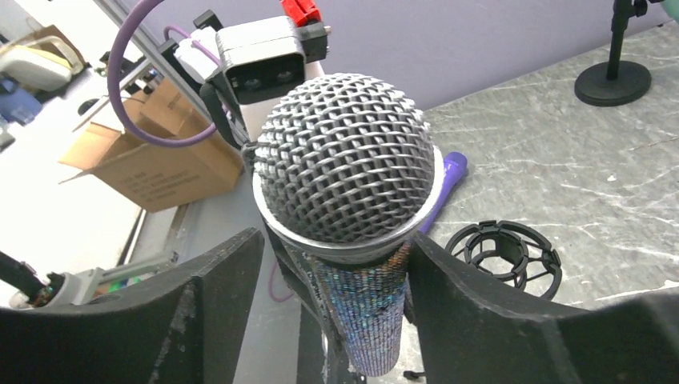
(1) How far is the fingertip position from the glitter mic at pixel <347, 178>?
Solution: Something like 2.9 in.
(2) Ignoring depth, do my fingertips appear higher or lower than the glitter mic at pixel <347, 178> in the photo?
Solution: The fingertips are lower in the photo.
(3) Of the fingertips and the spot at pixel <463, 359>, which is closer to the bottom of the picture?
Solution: The spot at pixel <463, 359> is closer to the bottom edge than the fingertips.
